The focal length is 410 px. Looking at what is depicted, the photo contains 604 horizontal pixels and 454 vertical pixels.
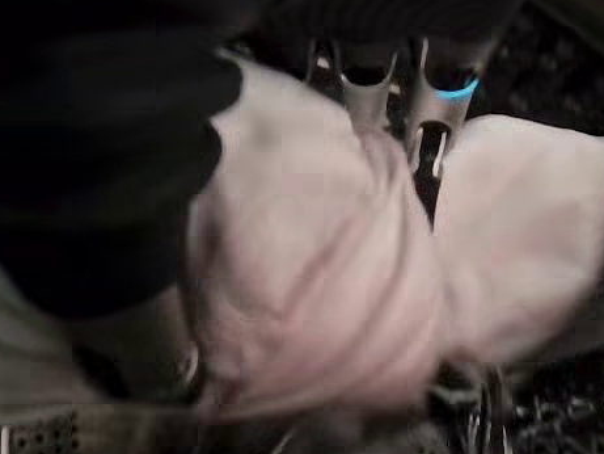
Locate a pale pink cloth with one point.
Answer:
(337, 298)

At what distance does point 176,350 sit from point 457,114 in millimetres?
94

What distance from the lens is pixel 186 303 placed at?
90mm

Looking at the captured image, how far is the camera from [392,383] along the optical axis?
11.0 centimetres

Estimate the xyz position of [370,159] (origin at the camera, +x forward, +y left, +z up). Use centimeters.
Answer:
(10.4, -1.7, 1.6)

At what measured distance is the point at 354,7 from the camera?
0.069 metres

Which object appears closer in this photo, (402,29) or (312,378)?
(402,29)

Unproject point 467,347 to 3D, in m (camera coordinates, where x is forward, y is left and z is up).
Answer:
(0.145, -0.059, -0.043)

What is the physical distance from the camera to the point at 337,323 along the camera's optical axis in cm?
10.1

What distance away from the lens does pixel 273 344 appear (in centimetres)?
10.2

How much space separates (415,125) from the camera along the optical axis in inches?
4.74

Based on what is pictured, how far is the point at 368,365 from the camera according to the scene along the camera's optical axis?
0.348 feet

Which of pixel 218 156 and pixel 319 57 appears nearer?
pixel 218 156

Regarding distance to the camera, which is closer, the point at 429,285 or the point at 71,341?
the point at 71,341

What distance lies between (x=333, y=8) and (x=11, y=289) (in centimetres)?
7.1

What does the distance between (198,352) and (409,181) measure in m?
0.068

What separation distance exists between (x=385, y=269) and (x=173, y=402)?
0.060m

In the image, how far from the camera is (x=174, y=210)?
2.65 inches
